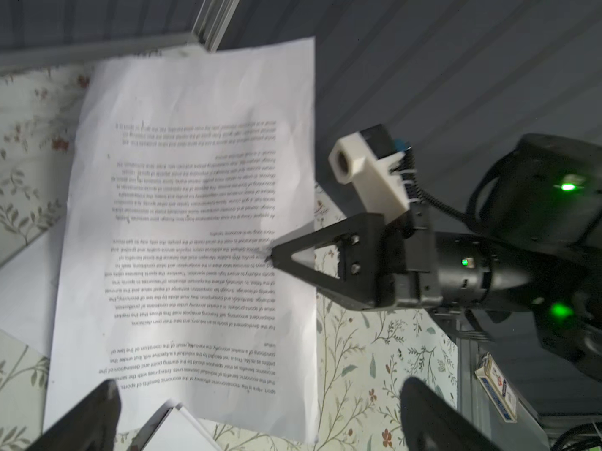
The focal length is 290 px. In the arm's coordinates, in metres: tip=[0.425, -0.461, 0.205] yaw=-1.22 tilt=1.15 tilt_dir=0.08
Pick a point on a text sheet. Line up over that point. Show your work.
Text sheet: pixel (196, 224)
Going straight down, the gripper lands at: (136, 424)
Error right in the image: about 0.002 m
Error up in the image: about 0.133 m
Image right, in the arm's axes = (cos(yaw), sin(yaw)) = (cos(-1.22), sin(-1.22)) = (0.344, -0.939)
Image up, in the arm's axes = (-sin(yaw), cos(yaw)) = (0.939, 0.344)
Move = error right * image right + error up * image up = 0.002 * (0.344, -0.939) + 0.133 * (0.939, 0.344) = (0.126, 0.044) m
Target = tip + move = (0.425, -0.461) + (0.126, 0.044) = (0.551, -0.417) m
Distance to move = sqrt(0.126^2 + 0.044^2) = 0.133 m
Lined up before moving (within 0.02 m)? 0.133 >= 0.02, so no
